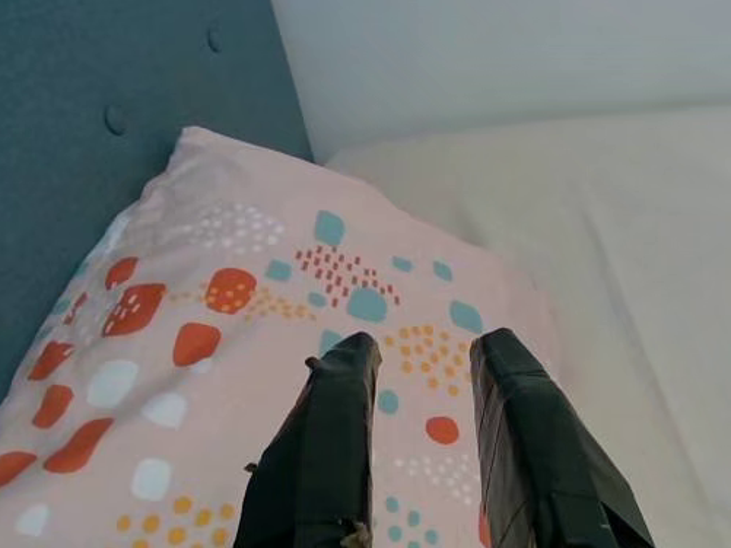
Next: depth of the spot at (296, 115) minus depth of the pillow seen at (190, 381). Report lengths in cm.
56.1

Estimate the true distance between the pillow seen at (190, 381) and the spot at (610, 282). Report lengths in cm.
42.5

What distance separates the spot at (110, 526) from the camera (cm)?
23.5

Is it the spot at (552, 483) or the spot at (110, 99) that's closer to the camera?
spot at (552, 483)

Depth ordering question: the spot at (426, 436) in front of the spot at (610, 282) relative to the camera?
Yes.

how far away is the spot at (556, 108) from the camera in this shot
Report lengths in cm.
85.2

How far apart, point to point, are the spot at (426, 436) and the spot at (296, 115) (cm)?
64.3

